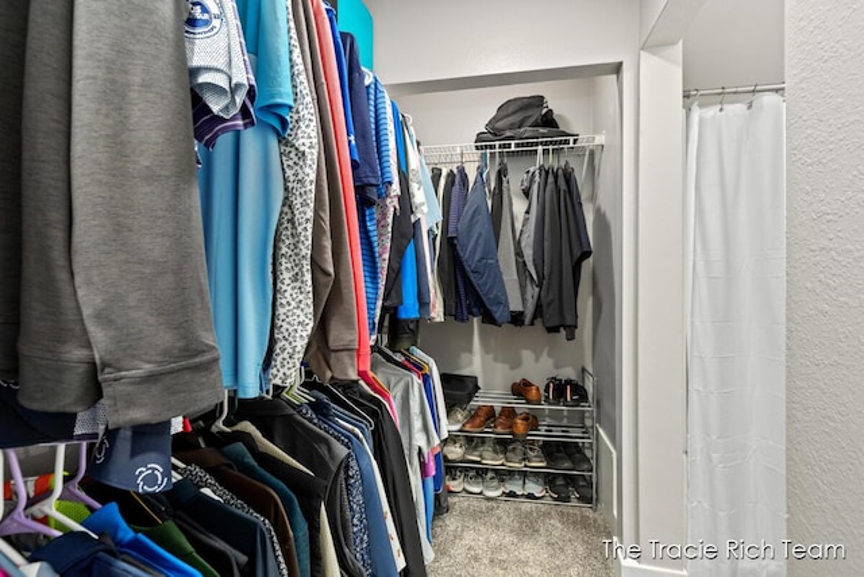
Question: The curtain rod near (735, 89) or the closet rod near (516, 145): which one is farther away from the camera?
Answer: The closet rod is further away.

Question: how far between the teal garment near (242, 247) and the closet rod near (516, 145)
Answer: roughly 209 centimeters

